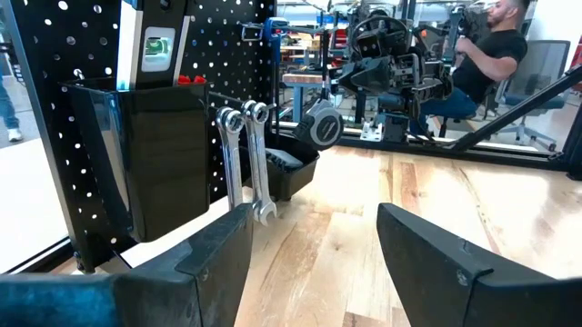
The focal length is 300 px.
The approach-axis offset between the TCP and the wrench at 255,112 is 21 centimetres.
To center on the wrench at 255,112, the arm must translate left.
